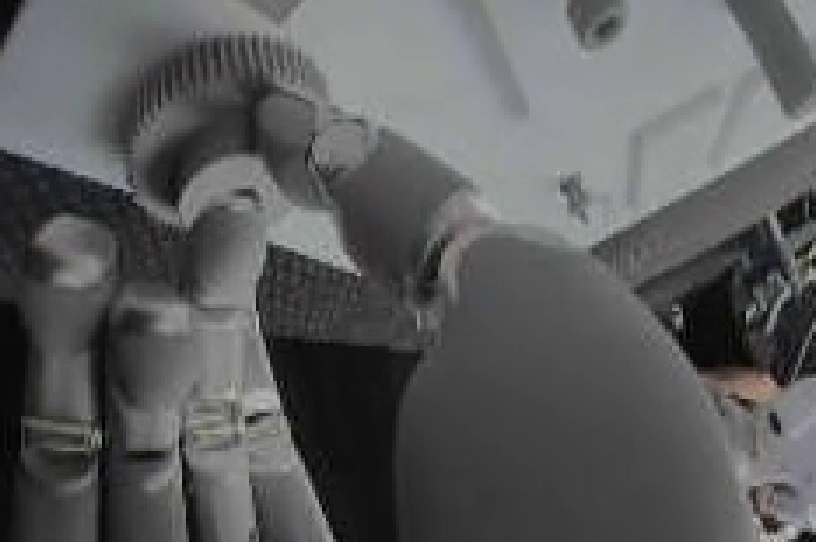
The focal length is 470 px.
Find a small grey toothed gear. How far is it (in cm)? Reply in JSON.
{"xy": [204, 82], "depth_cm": 10.7}
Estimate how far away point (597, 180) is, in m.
0.242
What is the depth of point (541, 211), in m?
0.261
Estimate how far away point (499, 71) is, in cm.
14.3
